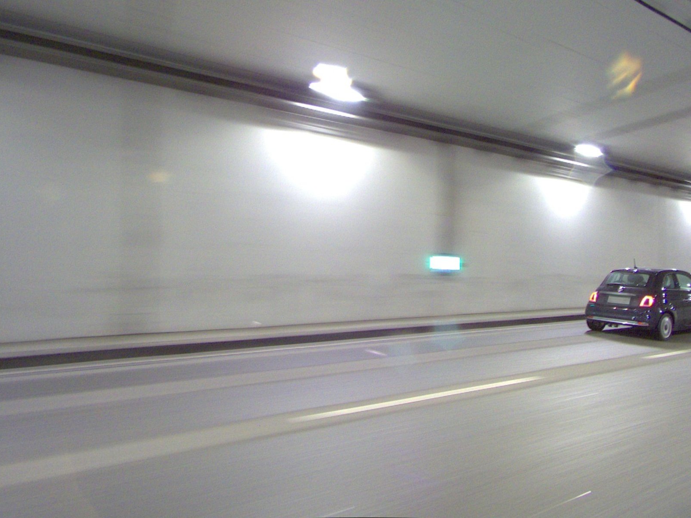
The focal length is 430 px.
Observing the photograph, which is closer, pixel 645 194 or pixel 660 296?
pixel 660 296

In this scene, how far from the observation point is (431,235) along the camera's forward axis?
10.9m

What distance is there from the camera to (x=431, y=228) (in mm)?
10896

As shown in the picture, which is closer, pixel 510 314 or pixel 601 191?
pixel 510 314

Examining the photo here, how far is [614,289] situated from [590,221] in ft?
22.1

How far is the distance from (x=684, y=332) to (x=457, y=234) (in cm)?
540

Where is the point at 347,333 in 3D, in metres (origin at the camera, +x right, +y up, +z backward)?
(0.05, -1.36, -8.06)

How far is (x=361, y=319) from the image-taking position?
9045mm

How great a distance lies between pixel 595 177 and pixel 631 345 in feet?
29.2

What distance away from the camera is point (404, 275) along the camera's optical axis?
10507 millimetres

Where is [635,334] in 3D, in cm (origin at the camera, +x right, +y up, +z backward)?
(573, -144, -808)

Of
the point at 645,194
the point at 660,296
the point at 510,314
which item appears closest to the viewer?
the point at 660,296

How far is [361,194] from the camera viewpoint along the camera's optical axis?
9.96 meters

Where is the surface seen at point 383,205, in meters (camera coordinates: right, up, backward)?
(0.93, 1.25, -10.22)

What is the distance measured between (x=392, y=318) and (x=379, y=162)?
357 cm

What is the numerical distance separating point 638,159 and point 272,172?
44.7ft

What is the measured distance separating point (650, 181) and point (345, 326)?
14592 mm

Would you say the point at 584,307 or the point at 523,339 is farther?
the point at 584,307

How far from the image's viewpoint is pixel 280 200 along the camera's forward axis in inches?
356

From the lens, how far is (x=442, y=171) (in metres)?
11.1

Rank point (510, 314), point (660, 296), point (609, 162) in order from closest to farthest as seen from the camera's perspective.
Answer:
point (660, 296) < point (510, 314) < point (609, 162)

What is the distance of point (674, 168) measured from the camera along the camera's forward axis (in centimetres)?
1616

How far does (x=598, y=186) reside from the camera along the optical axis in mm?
14246
